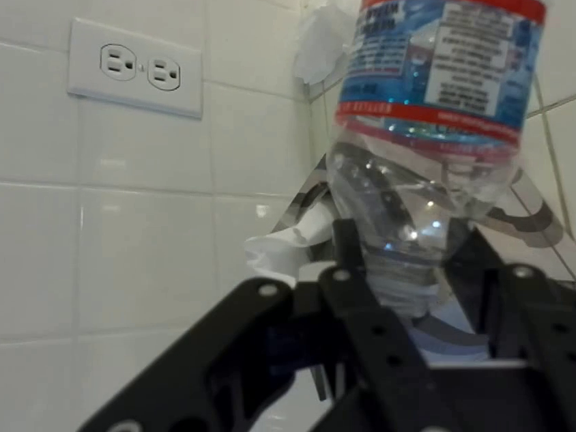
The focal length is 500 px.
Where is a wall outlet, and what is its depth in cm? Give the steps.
Position in the image: (132, 69)
Edge pixels: (69, 55), (201, 80)
Apparent size = √((201 − 69)² + (80 − 55)²) = 134 px
Physical size ≈ 11.0 cm
Depth = focal length × physical size / apparent size = 500 × 11.0 / 134 = 41.0 cm
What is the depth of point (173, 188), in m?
0.41
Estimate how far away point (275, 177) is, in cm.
47.9
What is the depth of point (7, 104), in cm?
36.1
